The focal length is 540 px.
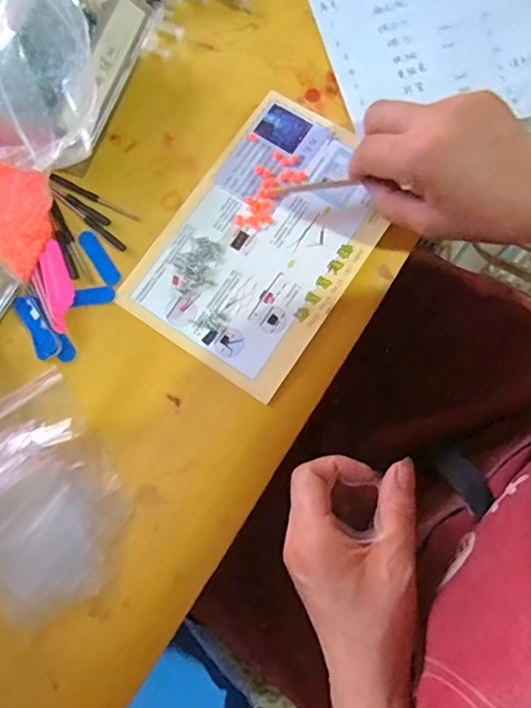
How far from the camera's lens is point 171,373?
1.263ft

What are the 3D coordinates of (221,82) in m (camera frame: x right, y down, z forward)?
(-0.035, -0.218, 0.434)

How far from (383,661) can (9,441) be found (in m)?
0.276

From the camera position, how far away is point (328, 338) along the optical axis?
0.387 metres

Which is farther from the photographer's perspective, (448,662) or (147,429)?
(147,429)

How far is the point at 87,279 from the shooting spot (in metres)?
0.401

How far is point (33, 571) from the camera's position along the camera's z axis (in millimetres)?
354

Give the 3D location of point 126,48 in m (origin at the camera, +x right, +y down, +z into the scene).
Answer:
(-0.097, -0.215, 0.380)

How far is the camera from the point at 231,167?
41.6cm

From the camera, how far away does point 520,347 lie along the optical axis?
513mm

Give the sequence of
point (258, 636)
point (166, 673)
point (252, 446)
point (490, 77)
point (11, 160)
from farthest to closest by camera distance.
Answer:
point (166, 673)
point (258, 636)
point (490, 77)
point (252, 446)
point (11, 160)

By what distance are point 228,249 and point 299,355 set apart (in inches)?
3.80

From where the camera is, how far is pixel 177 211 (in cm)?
41.2

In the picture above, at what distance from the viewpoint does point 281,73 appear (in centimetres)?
43.4

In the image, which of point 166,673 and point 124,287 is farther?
point 166,673

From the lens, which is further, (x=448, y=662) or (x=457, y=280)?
(x=457, y=280)

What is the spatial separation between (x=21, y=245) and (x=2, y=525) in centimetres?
19.5

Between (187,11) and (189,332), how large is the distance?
270mm

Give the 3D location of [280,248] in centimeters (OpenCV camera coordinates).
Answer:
(1.1, -7.8, 40.0)

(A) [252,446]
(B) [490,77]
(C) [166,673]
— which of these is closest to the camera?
(A) [252,446]

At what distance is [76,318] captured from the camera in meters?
0.393

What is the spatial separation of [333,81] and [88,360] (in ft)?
0.944

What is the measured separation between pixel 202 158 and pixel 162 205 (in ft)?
0.162
